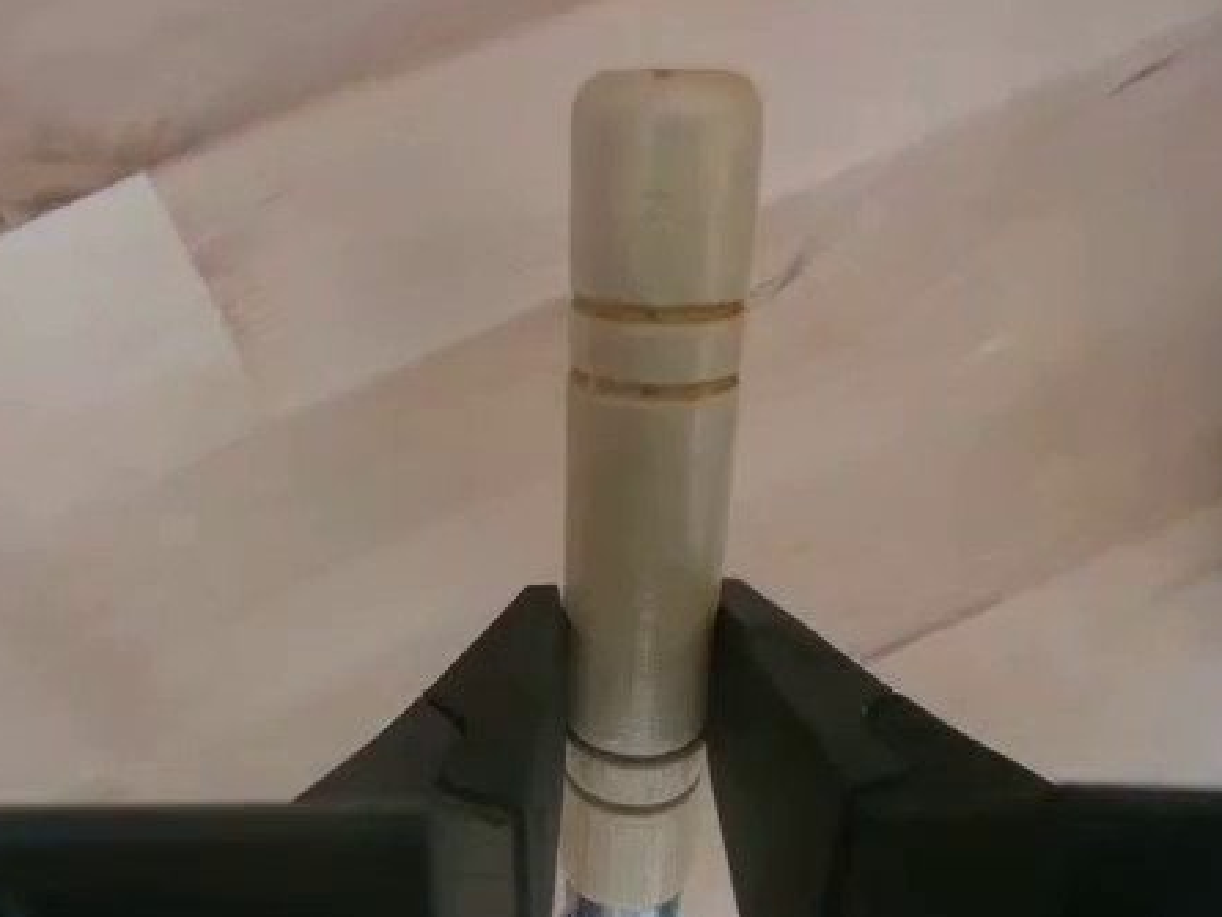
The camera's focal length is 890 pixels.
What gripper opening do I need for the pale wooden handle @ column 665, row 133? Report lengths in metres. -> about 0.016 meters
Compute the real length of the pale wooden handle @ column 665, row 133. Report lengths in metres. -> about 0.086 meters
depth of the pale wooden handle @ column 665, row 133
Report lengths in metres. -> about 0.076 meters
